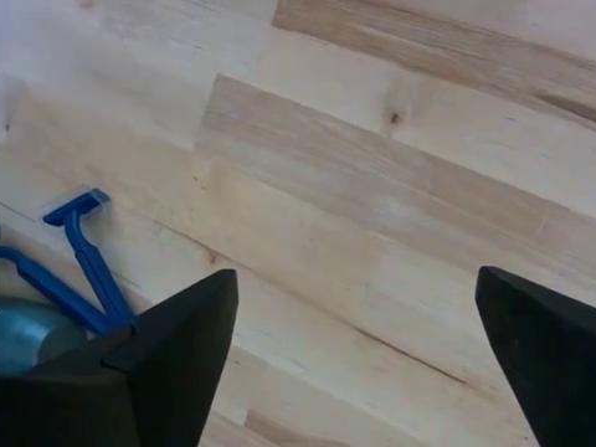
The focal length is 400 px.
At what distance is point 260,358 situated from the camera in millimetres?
225

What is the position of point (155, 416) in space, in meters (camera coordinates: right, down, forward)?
(-0.023, 0.031, 0.067)

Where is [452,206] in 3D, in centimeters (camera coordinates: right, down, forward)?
(7.2, -0.8, 18.3)

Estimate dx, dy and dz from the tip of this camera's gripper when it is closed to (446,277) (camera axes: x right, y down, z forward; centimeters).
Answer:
(5.2, 0.7, 8.0)

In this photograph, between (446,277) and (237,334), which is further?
(237,334)

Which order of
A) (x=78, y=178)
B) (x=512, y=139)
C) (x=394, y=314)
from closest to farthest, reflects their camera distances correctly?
1. (x=512, y=139)
2. (x=394, y=314)
3. (x=78, y=178)

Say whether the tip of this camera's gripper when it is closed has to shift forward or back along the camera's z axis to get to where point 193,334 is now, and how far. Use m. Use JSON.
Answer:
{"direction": "back", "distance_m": 0.028}

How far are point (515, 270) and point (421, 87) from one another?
0.309 ft

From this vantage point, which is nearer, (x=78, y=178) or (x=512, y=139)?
(x=512, y=139)

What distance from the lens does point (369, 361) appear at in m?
0.206

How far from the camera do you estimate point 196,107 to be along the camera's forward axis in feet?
0.711

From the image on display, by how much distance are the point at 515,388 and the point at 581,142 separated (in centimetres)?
12.7

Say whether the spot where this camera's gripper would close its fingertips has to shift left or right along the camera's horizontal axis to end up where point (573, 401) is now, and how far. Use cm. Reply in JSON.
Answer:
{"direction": "right", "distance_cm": 3.1}

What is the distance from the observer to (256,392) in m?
0.228

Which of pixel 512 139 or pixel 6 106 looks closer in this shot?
pixel 512 139

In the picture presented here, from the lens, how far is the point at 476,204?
180mm

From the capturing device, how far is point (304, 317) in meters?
0.213

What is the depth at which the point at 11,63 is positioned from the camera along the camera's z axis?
25.0 cm

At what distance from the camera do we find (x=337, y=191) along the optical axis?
19.9 centimetres

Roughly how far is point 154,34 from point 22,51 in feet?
0.292

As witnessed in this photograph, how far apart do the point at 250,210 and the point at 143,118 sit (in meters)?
0.079

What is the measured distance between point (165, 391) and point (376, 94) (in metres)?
0.158

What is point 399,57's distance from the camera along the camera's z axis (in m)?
0.182

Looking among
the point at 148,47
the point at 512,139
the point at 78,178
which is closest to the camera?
the point at 512,139

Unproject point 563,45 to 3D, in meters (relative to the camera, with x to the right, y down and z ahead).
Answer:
(0.112, -0.075, 0.161)

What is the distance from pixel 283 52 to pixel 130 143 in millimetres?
100

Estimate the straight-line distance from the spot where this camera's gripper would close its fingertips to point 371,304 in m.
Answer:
0.098
